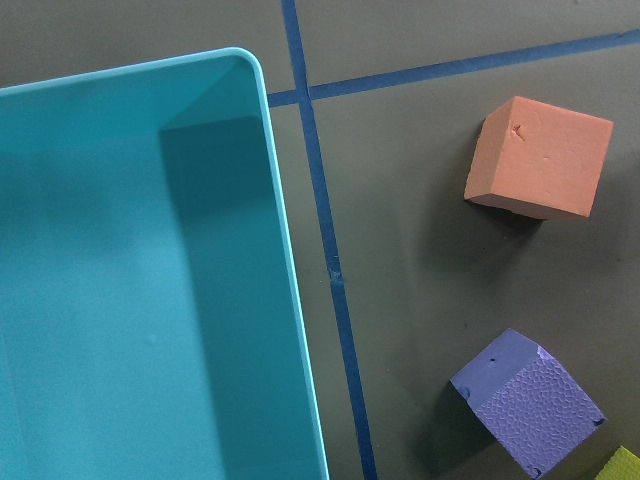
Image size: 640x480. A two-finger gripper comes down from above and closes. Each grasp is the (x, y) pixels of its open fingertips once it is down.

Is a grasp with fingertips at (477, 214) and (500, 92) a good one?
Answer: Yes

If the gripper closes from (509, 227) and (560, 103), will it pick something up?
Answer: Yes

